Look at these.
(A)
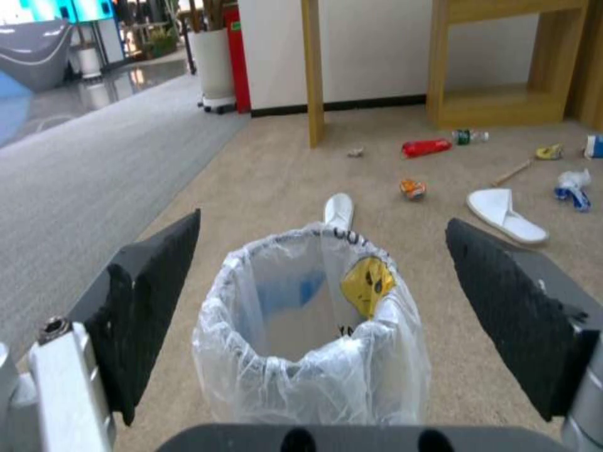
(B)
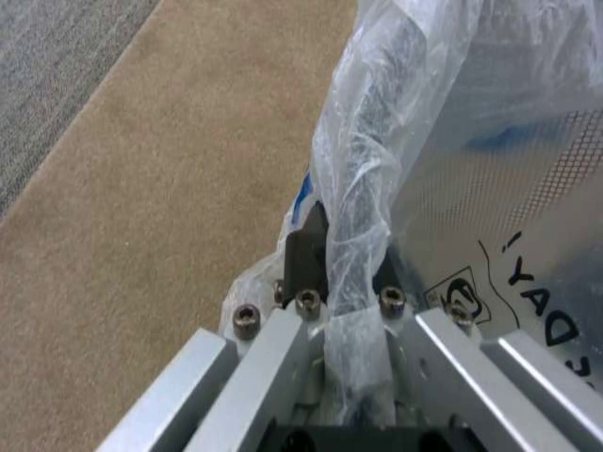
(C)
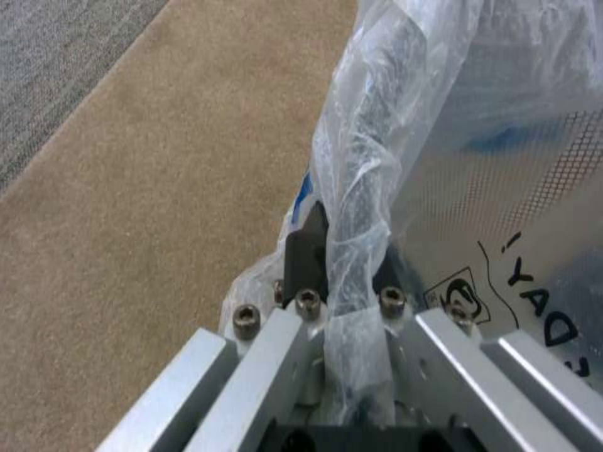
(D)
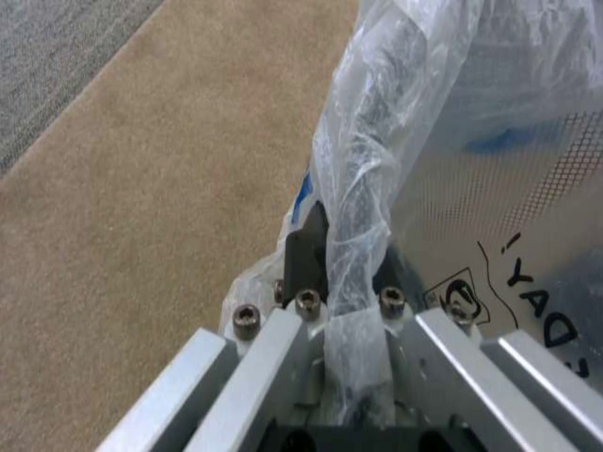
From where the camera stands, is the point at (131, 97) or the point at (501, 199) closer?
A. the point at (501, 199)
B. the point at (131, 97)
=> A
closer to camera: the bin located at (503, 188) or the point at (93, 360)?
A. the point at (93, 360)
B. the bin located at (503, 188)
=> B
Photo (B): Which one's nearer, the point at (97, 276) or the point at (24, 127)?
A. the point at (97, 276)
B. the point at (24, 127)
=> A
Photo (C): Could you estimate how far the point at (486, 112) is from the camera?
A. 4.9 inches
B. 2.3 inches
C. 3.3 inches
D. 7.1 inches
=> D
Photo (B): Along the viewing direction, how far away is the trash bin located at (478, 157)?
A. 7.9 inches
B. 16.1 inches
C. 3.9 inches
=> A
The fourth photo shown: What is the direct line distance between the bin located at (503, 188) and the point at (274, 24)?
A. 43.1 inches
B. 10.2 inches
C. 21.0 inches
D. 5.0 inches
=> C
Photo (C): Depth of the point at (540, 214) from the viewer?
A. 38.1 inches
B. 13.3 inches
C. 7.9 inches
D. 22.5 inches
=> C
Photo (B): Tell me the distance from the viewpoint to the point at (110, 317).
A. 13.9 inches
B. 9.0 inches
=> A
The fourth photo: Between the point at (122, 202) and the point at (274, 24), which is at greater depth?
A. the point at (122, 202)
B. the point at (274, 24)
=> B
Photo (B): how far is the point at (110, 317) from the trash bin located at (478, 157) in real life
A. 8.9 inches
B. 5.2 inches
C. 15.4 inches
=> C
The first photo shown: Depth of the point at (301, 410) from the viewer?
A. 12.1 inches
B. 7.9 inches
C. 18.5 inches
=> A
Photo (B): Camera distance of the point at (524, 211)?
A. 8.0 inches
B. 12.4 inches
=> A
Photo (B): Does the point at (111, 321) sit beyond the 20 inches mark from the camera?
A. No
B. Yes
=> A
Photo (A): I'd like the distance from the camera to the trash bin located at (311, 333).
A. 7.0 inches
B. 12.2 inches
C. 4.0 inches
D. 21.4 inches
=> D
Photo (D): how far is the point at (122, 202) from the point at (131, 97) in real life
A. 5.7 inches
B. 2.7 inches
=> A
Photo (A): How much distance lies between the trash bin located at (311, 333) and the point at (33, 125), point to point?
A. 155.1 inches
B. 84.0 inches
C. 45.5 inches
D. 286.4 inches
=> A
